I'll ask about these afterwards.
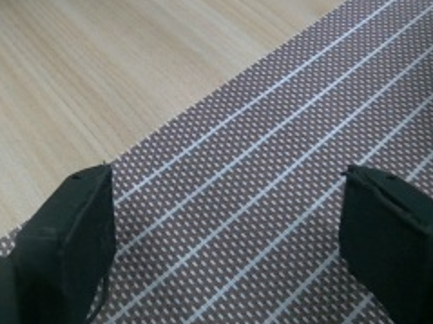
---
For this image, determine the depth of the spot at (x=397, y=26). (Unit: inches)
6.2

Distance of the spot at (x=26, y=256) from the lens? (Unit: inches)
2.4

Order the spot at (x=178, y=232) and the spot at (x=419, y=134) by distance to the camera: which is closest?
spot at (x=178, y=232)

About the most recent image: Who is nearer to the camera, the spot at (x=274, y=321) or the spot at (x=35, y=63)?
spot at (x=274, y=321)

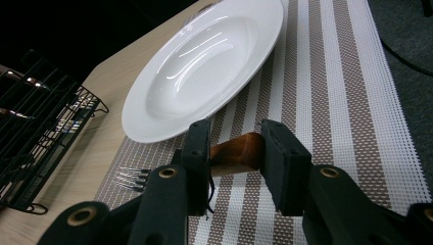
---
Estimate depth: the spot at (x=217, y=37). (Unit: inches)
11.5

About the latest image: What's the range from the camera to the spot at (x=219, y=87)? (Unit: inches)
9.5

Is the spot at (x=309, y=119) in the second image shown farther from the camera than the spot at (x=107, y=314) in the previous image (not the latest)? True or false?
True

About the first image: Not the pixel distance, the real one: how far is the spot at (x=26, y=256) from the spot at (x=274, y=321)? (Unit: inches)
2.5

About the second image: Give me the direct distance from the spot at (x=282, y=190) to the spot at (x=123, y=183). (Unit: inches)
8.7

